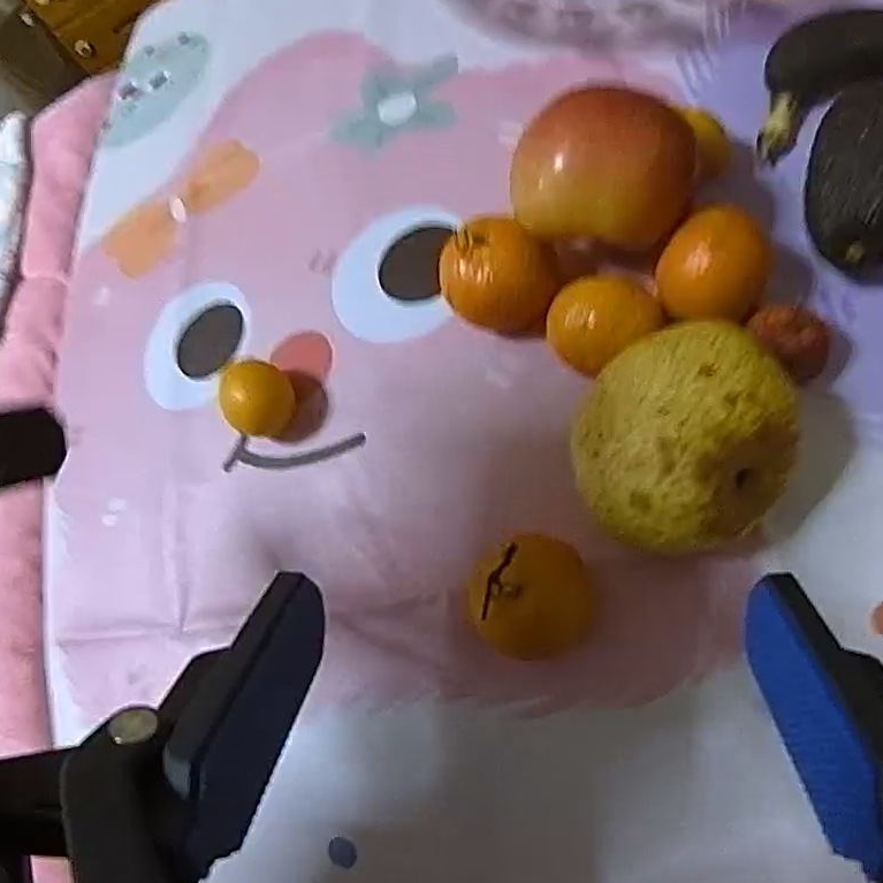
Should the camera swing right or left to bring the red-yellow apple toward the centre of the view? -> Right
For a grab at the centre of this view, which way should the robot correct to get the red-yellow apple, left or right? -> Right
